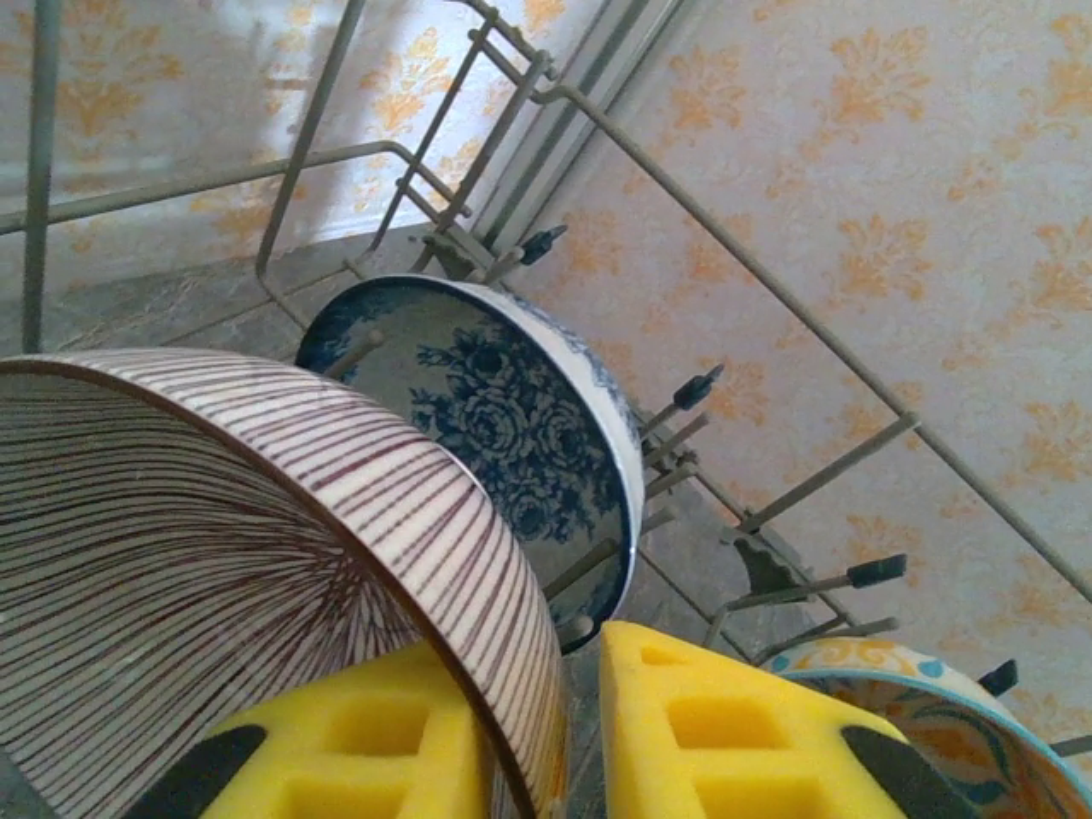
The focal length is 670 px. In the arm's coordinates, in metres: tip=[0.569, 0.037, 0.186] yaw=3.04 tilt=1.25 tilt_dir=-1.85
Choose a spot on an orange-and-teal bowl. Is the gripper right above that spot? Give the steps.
Orange-and-teal bowl: pixel (922, 681)
Spot straight below the gripper: (555, 654)
Offset right in the picture ≈ 0.140 m
Offset up in the picture ≈ 0.033 m (measured in the arm's xy plane; from this camera angle, the point appears below the landing spot)
Picture right, in the arm's axes = (cos(yaw), sin(yaw)) = (cos(3.04), sin(3.04)) = (-0.995, 0.101)
Picture up, in the arm's axes = (-sin(yaw), cos(yaw)) = (-0.101, -0.995)
Move = offset right · picture right + offset up · picture up = 0.140 · (-0.995, 0.101) + 0.033 · (-0.101, -0.995) = (-0.143, -0.019) m
New position = tip + move = (0.569, 0.037) + (-0.143, -0.019) = (0.426, 0.018) m
Length of the move = √((-0.143)² + (-0.019)²) = 0.144 m
Lined up (within 0.02 m)? 0.144 ≥ 0.02, so no
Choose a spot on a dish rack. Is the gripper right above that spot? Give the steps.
Dish rack: pixel (795, 306)
Spot straight below the gripper: (555, 654)
Offset right in the picture ≈ 0.104 m
Offset up in the picture ≈ 0.151 m
Picture right, in the arm's axes = (cos(yaw), sin(yaw)) = (cos(3.04), sin(3.04)) = (-0.995, 0.101)
Picture up, in the arm's axes = (-sin(yaw), cos(yaw)) = (-0.101, -0.995)
Move = offset right · picture right + offset up · picture up = 0.104 · (-0.995, 0.101) + 0.151 · (-0.101, -0.995) = (-0.119, -0.140) m
New position = tip + move = (0.569, 0.037) + (-0.119, -0.140) = (0.450, -0.103) m
Length of the move = √((-0.119)² + (-0.140)²) = 0.184 m
Lined up (within 0.02 m)? 0.184 ≥ 0.02, so no
